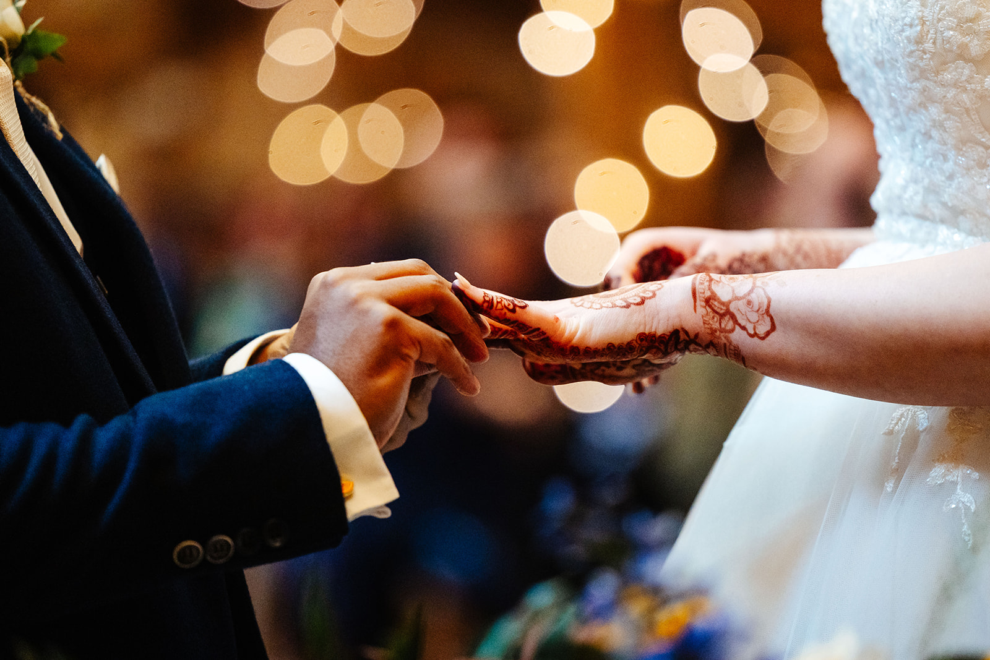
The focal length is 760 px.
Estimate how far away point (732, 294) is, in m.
0.446
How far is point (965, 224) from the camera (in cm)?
45.2
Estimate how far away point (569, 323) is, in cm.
48.5
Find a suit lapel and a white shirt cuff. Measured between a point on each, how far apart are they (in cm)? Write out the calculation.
Suit lapel: at (62, 244), depth ≈ 38.8 cm
White shirt cuff: at (349, 440), depth ≈ 35.1 cm
Gap in the image plane ≈ 18.0 cm
Depth gap = 38.8 − 35.1 = 3.7 cm
Straight-line distance = √(gap in the image plane² + depth gap²) = √(18.0² + 3.7²) = 18.4 cm
